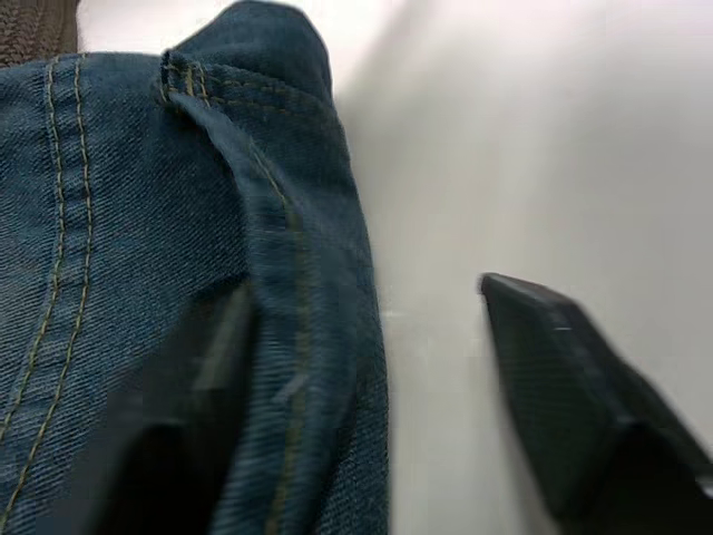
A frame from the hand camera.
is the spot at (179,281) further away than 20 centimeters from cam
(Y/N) N
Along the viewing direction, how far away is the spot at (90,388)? 8.3 centimeters
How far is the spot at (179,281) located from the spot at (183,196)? 2.0 centimeters
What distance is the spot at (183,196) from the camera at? 10.0 centimeters
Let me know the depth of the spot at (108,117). 10.3 centimeters
